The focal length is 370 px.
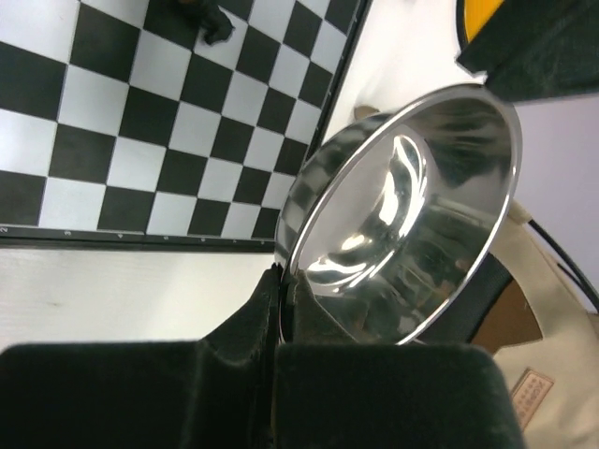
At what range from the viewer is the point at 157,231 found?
0.30 meters

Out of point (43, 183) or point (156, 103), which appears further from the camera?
point (156, 103)

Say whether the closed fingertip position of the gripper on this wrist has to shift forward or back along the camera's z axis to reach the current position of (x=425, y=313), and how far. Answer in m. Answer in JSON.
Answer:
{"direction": "forward", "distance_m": 0.060}

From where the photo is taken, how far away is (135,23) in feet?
0.76

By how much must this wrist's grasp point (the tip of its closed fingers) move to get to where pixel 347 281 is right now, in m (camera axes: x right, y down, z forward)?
(0.033, 0.012, 0.065)

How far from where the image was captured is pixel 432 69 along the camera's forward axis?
491mm

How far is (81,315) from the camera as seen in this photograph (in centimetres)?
30.4

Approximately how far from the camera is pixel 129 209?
0.28 metres

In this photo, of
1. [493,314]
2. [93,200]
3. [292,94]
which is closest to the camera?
[93,200]

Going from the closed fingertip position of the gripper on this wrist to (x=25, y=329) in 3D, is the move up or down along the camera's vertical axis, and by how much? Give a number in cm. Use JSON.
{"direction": "down", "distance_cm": 6.0}

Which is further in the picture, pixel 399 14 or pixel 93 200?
pixel 399 14

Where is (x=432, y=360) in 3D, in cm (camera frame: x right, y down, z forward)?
(1.2, 1.2, 3.3)

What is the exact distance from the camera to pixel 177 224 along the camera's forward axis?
309 mm

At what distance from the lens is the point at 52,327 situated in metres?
0.29

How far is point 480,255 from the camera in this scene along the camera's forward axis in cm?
20.1

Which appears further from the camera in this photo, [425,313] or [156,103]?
[156,103]

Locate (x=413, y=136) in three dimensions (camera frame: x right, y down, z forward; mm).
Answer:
(54, -44, 177)

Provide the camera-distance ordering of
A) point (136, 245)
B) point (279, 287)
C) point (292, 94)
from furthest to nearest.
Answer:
point (292, 94)
point (136, 245)
point (279, 287)

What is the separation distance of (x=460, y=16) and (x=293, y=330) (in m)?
0.54

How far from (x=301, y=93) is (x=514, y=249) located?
0.812 feet

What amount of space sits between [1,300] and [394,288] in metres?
0.27

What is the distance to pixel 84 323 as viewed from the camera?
308 mm

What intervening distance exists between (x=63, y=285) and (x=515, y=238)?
0.39 meters

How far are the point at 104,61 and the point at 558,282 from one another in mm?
406

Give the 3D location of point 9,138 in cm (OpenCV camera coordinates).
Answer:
(-17.1, -5.1, 21.3)

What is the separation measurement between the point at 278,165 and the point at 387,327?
201mm

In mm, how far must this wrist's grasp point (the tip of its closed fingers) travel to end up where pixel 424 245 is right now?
102
